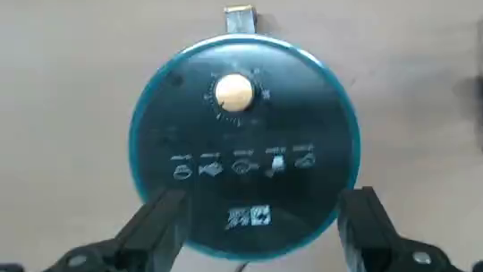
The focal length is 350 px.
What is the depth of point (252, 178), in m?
0.31
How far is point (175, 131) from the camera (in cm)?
30.9
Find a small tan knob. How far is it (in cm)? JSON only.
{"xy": [233, 89], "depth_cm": 28.6}
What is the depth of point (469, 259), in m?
0.59
